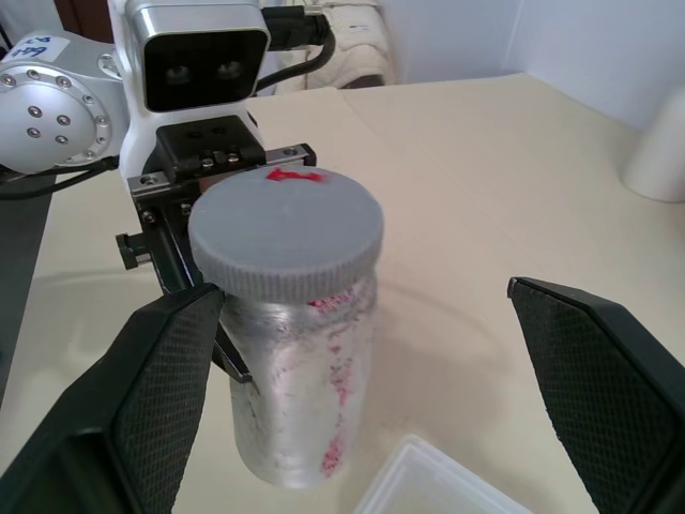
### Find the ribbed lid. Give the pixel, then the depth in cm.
(286,233), 10.7 cm

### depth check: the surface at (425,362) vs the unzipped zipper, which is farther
Not in frame

